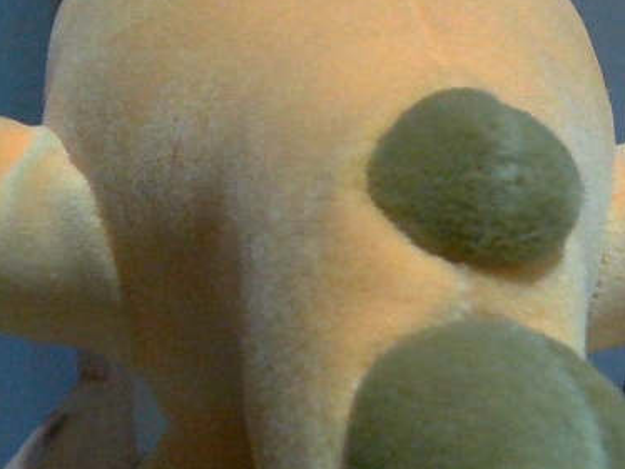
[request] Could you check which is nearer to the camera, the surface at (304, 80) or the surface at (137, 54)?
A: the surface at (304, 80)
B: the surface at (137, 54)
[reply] A
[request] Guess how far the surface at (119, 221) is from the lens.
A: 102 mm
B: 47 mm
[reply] A
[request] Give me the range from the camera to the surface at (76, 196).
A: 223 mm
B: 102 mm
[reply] B
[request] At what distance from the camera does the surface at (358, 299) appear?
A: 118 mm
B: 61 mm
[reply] B
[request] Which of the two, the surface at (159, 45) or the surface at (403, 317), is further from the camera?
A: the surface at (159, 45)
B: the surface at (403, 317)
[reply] A
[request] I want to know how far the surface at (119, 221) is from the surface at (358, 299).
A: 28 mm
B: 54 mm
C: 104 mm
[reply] B
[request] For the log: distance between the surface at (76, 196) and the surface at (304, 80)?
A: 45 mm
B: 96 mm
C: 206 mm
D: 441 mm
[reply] A
